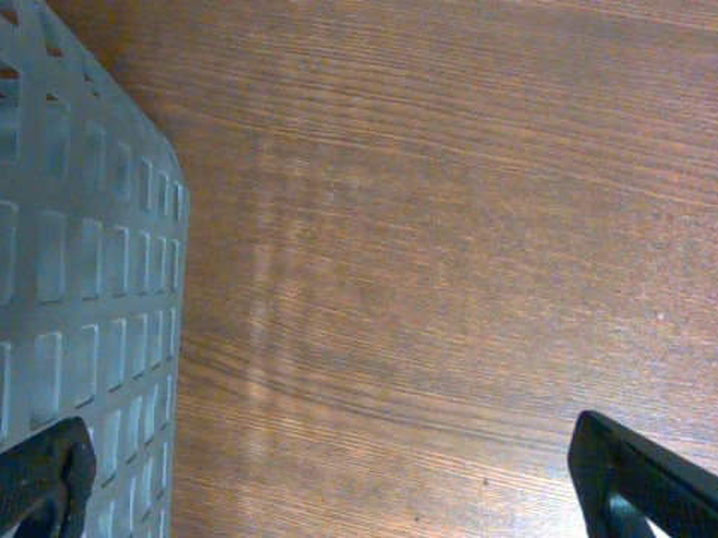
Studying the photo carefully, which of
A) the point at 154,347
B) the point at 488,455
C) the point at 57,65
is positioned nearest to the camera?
the point at 57,65

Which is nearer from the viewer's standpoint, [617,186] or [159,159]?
[159,159]

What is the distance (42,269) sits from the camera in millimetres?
137

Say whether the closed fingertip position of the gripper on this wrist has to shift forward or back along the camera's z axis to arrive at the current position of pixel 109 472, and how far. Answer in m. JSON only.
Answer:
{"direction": "forward", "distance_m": 0.097}

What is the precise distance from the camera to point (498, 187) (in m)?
0.303

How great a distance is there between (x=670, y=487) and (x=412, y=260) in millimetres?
237

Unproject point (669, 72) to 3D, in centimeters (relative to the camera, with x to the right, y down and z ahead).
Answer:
(18.8, -11.9, 30.1)

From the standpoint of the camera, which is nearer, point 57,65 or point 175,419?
point 57,65

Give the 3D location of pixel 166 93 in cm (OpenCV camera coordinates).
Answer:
(-12.7, -11.6, 31.5)

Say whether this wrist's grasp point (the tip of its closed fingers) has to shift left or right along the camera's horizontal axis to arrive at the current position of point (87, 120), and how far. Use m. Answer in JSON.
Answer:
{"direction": "left", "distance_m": 0.090}

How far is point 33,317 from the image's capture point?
132mm

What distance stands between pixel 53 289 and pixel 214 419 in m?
0.187

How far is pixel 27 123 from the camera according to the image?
130 mm

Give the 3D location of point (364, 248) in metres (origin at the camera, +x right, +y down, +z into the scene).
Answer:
(0.003, -0.013, 0.306)

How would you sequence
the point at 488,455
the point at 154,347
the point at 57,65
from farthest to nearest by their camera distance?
the point at 488,455
the point at 154,347
the point at 57,65

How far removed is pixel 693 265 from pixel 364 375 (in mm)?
208

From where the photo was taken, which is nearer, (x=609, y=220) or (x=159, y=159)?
(x=159, y=159)

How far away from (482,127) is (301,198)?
0.121m

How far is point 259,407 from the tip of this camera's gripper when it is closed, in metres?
0.224

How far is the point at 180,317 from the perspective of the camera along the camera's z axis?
0.999 feet

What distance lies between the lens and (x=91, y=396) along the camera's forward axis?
0.563 ft

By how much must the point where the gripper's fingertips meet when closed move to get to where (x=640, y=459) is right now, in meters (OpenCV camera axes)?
(0.050, -0.004, -0.018)

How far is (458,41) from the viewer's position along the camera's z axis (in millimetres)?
307

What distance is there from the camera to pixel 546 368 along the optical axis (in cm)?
29.8

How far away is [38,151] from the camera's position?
0.134 m

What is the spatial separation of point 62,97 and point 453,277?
225mm
